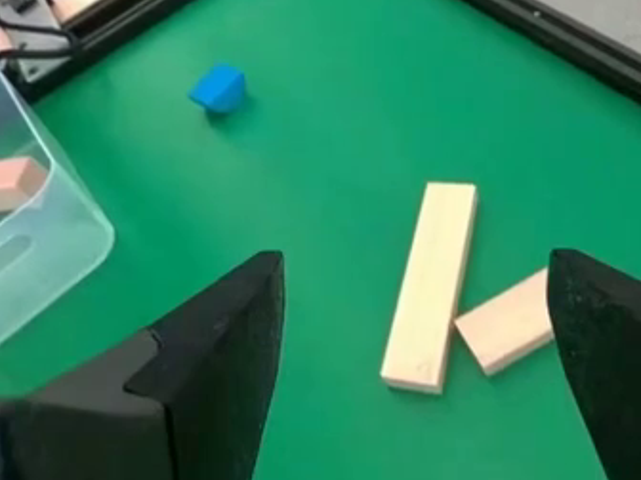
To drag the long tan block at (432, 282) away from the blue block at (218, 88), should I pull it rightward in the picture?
yes

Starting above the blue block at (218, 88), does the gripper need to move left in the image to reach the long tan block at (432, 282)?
no

